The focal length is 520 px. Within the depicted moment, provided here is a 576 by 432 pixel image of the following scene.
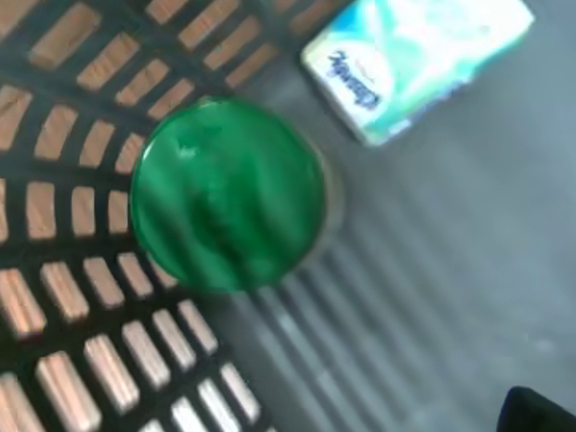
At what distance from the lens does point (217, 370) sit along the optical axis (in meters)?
0.227

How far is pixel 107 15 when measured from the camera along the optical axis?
6.13 inches

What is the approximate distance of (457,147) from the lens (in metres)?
0.240

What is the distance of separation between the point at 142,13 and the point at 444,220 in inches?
6.03

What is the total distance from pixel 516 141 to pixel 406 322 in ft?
0.300

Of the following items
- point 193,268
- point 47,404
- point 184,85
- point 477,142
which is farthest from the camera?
point 477,142

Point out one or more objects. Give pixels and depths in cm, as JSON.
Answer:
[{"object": "round green lid", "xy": [227, 196], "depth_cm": 17.1}, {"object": "teal-and-white pack", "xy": [418, 42], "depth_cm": 21.5}]

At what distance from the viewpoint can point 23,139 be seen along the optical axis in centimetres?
16.3

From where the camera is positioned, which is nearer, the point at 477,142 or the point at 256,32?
the point at 256,32

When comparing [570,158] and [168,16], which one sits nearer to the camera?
[168,16]

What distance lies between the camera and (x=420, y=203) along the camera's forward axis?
24.2cm

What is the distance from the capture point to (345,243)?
0.249 meters

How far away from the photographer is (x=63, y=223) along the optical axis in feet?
0.612

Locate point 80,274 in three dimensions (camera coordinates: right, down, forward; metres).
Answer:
(-0.077, 0.022, 0.185)

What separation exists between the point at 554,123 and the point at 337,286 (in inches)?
4.50

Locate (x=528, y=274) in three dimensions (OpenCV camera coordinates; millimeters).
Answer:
(101, 25, 232)

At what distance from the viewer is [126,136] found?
21.1 centimetres

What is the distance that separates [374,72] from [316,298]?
10.5 centimetres
